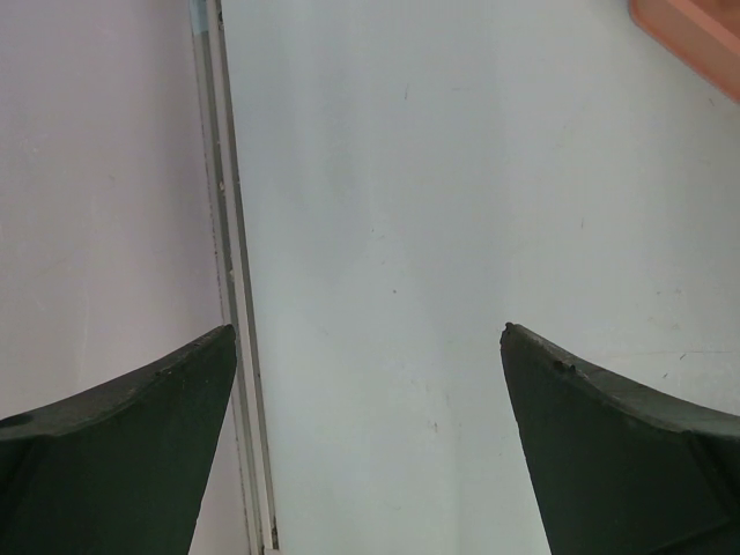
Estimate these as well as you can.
Give me the range from the camera to the spot at pixel (108, 214). In cm, please. Leave out the unit.
35.4
Give me the range from the camera to the spot at pixel (426, 379). In cm, please. Leave out the unit.
40.2
Give me the range from the camera to the spot at pixel (606, 312). In cm, please. Leave out the unit.
35.3
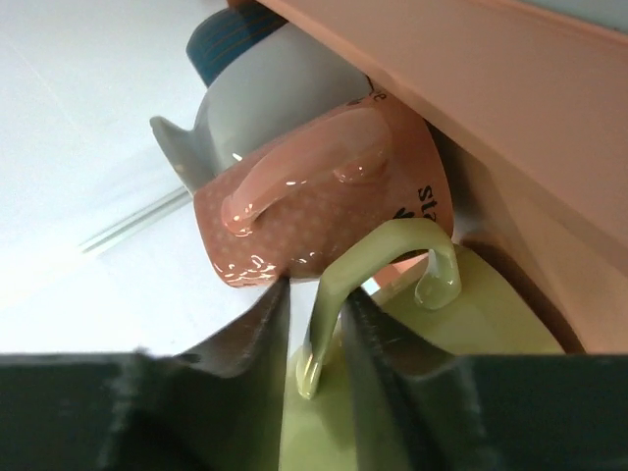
Give me the range from the camera to the spot at pixel (119, 287). In cm, please. Leave out the unit.
78.5
Give me the range from the camera to the spot at pixel (260, 84). In cm, please. Leave out the unit.
16.9
Give me the range from the camera to the spot at pixel (563, 340). In cm, please. Leave out the unit.
14.6
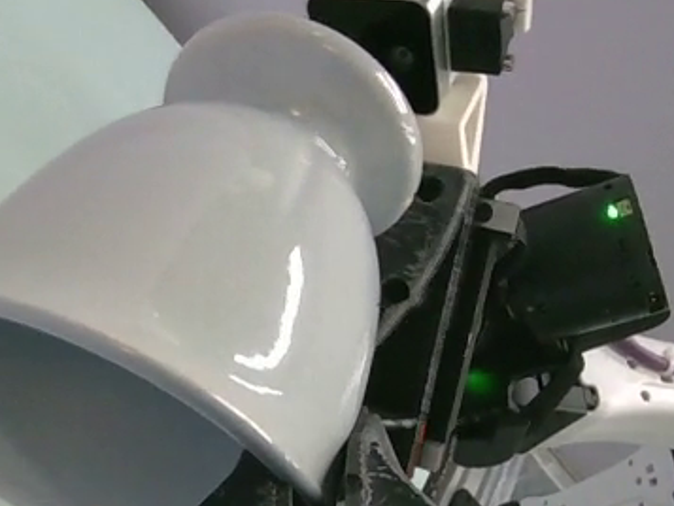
Give me the range from the camera to the spot at pixel (550, 242). In cm, please. Leave out the unit.
29.1
Give me the range from the camera to the spot at pixel (606, 238). In cm, please. Leave out the unit.
28.2
Give me the range from the camera to the spot at pixel (51, 272). In cm, please. Leave out the unit.
10.4
